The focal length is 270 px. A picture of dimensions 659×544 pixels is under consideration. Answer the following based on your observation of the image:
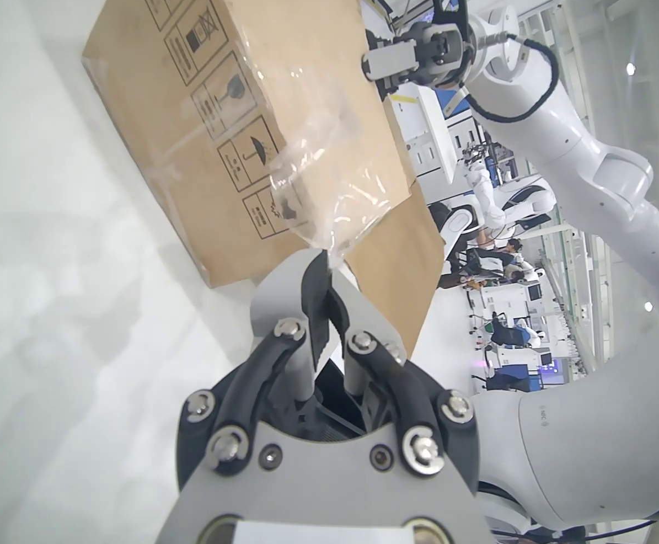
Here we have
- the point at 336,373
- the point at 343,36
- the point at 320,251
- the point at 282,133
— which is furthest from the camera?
the point at 336,373

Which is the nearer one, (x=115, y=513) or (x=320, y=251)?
(x=320, y=251)

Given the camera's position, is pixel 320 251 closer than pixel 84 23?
Yes

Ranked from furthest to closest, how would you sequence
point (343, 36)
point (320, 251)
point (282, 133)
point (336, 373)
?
point (336, 373), point (343, 36), point (282, 133), point (320, 251)

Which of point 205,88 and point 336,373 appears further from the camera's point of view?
point 336,373

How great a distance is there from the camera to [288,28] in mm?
153

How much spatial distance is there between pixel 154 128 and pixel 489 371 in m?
5.843

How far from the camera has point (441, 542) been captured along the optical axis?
0.155ft

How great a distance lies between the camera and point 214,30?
0.137 m

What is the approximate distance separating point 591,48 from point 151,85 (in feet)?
25.486

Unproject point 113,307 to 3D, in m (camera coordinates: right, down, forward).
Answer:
(-0.170, 0.028, 0.199)

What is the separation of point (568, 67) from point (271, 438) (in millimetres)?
7899

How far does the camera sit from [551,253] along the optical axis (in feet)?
17.554

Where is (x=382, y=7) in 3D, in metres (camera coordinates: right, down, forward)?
(0.809, -4.097, 3.829)

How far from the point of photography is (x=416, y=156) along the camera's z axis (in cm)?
287.8

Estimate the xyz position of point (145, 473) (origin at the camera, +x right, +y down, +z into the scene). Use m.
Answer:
(-0.136, 0.148, 0.182)

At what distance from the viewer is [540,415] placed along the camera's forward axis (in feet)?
1.366

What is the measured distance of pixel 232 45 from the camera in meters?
0.138

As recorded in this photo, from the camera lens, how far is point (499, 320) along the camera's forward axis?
4.700 m

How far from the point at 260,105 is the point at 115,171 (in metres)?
0.163

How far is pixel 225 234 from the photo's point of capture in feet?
0.703

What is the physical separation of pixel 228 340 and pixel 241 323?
0.025m

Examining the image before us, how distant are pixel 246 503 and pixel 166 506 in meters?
0.213
